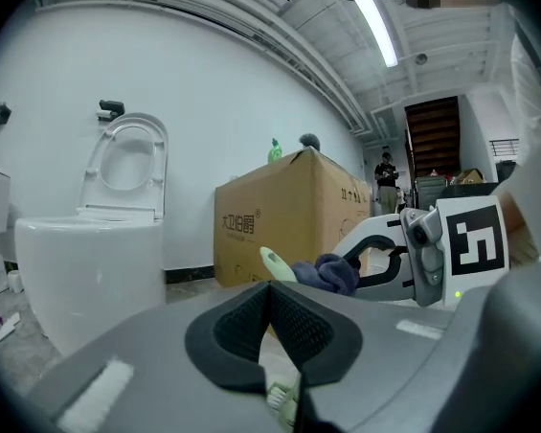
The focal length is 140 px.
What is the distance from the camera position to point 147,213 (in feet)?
1.629

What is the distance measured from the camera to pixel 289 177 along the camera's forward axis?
0.423 metres

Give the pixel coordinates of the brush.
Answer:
(273, 263)

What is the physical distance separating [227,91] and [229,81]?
13.4 cm

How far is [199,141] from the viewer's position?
900 mm

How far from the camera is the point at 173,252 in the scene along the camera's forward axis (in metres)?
0.816

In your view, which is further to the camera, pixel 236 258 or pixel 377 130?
pixel 377 130

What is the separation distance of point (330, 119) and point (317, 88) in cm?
64.0

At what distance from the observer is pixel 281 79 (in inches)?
56.56

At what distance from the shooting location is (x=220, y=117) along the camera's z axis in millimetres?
987

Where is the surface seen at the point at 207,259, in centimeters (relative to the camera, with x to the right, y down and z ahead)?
(-44.4, 30.3, 95.7)

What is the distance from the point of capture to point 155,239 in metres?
0.275

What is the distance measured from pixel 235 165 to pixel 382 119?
3441 mm

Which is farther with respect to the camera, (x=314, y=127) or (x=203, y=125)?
(x=314, y=127)

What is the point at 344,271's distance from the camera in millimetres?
136

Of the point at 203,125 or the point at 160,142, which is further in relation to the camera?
the point at 203,125

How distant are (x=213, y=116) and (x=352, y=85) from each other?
2.696 m

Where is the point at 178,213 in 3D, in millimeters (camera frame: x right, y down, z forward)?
(-587, -17, 836)
